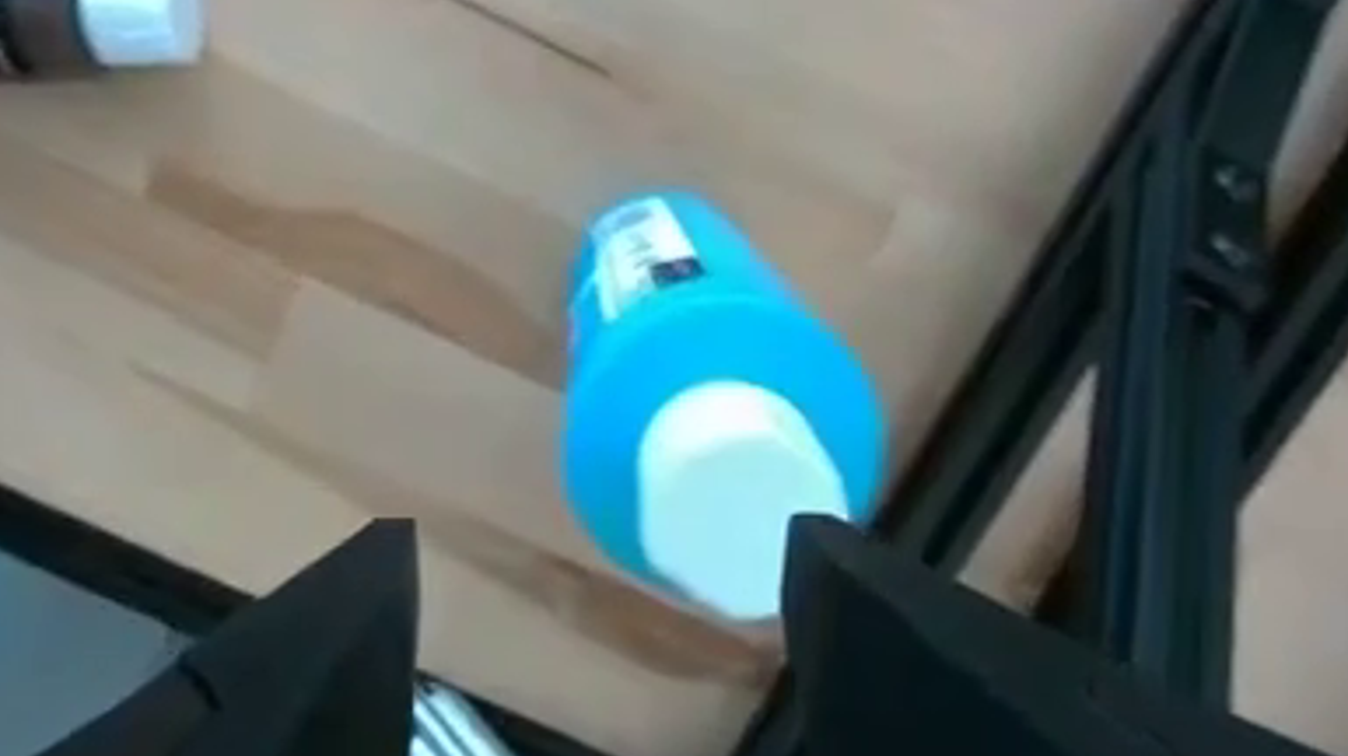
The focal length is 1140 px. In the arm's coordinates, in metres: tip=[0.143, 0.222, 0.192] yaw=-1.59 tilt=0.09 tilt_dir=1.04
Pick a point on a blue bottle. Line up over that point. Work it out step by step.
Blue bottle: at (723, 411)
Where the gripper would land: (625, 359)
Error right in the picture ≈ 0.013 m
Error up in the picture ≈ -0.003 m
Picture right, in the arm's axes = (cos(yaw), sin(yaw)) = (cos(-1.59), sin(-1.59)) = (-0.019, -1.000)
Picture up, in the arm's axes = (-sin(yaw), cos(yaw)) = (1.000, -0.019)
Move = error right * picture right + error up * picture up = 0.013 * (-0.019, -1.000) + (-0.003) * (1.000, -0.019) = (-0.003, -0.013) m
Target = tip + move = (0.143, 0.222) + (-0.003, -0.013) = (0.140, 0.209) m
Length of the move = sqrt((-0.003)^2 + (-0.013)^2) = 0.013 m
Lined up to begin with (within 0.02 m)? 0.013 < 0.02, so yes
